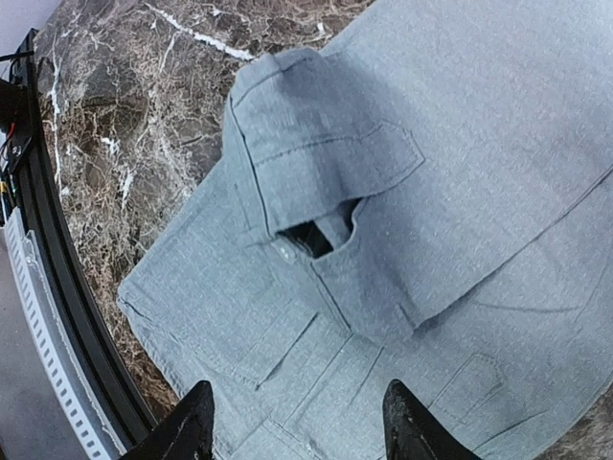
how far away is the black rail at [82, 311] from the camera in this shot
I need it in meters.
0.227 m.
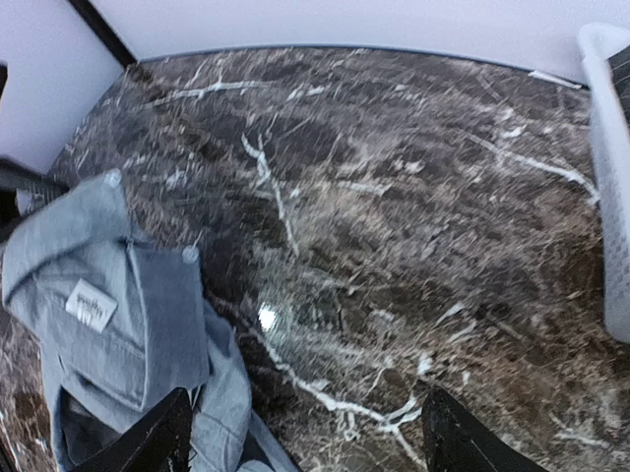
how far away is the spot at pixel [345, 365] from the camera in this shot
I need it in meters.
0.227 m.
